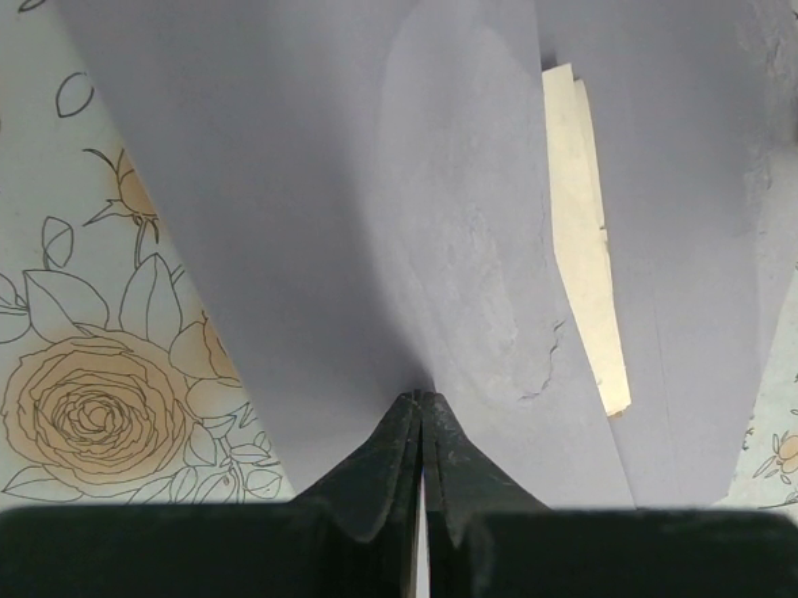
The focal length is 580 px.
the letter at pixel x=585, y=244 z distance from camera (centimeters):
15.0
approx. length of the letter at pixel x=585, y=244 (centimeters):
9.4
